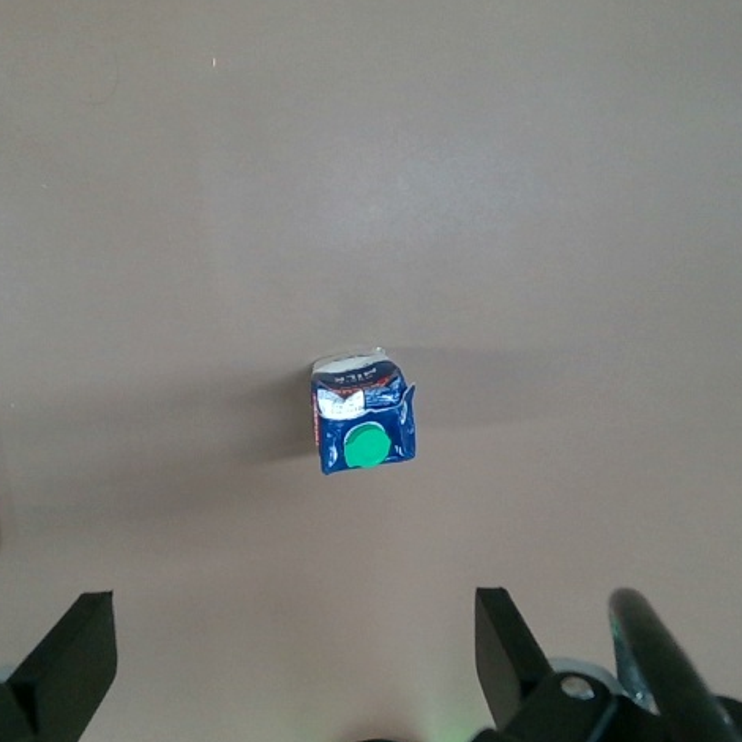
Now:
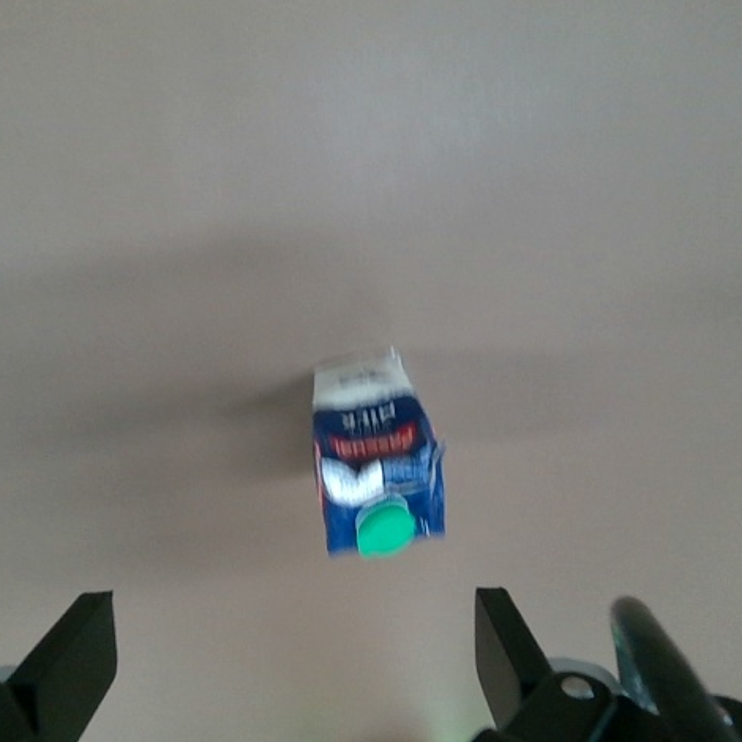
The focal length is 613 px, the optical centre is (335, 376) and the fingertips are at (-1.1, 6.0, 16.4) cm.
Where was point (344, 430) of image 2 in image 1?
[335, 382]
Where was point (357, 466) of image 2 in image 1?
[344, 396]
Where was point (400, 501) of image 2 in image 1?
[378, 422]
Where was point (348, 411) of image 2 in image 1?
[339, 373]
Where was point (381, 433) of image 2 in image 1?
[364, 382]
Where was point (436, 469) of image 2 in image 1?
[407, 403]
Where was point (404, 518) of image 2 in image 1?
[381, 436]
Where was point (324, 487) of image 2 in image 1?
[319, 411]
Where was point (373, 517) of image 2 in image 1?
[356, 434]
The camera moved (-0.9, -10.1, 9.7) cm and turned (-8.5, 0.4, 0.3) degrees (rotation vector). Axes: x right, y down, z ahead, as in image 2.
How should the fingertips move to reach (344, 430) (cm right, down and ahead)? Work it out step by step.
Match in image 1: (335, 382)
Lens distortion: small
Corrected for the turn = (335, 382) rotated by (8.5, -0.4, -0.3) degrees = (330, 291)
Parallax in y = 291 - 430 = -139 px
Pixels from centre = 291 - 376 = -85 px
Depth = (focal length * move down - pixels from centre * move ahead) / parallax = (613 * (-10.1) - (-85) * 9.7) / (-139) = (-6191.3 - (-824.5)) / (-139) = -5366.8 / (-139) = 38.6 cm
Right of the camera = (x - centre x) * depth / focal length = (344 - 335) * 38.6 / 613 = 0.6 cm
Down from the camera = (y - centre y) * depth / focal length = (430 - 376) * 38.6 / 613 = 3.4 cm
Offset = (right, down, depth) - fingertips = (0.6, 3.4, 38.6) - (-1.1, 6.0, 16.4) = (1.7, -2.6, 22.2) cm
Between the fingers? no
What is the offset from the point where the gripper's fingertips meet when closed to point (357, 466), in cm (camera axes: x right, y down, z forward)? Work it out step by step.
Match in image 1: (344, 396)
Lens distortion: small
Corrected for the turn = (344, 396) rotated by (8.5, -0.4, -0.3) degrees = (340, 305)
Parallax in y = 305 - 466 = -161 px
Pixels from centre = 305 - 376 = -71 px
Depth = (focal length * move down - pixels from centre * move ahead) / parallax = (613 * (-10.1) - (-71) * 9.7) / (-161) = (-6191.3 - (-688.7)) / (-161) = -5502.6 / (-161) = 34.2 cm
Right of the camera = (x - centre x) * depth / focal length = (357 - 335) * 34.2 / 613 = 1.2 cm
Down from the camera = (y - centre y) * depth / focal length = (466 - 376) * 34.2 / 613 = 5.0 cm
Offset = (right, down, depth) - fingertips = (1.2, 5.0, 34.2) - (-1.1, 6.0, 16.4) = (2.3, -1.0, 17.8) cm
Between the fingers? no
